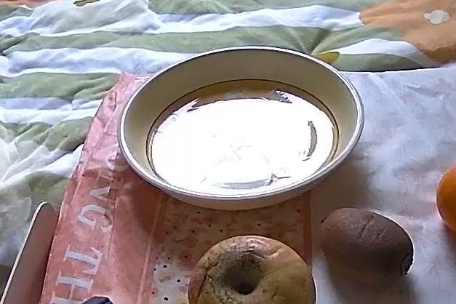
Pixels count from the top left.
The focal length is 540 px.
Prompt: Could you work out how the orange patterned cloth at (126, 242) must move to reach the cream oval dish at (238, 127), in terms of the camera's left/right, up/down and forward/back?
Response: 3.0 inches to the right, 3.6 inches up, 3.3 inches forward.

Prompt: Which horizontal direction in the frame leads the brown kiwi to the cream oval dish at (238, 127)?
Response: Left.

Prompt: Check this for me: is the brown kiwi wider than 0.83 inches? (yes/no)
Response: Yes.

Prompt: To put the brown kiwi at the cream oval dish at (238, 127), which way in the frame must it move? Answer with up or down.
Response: Up.

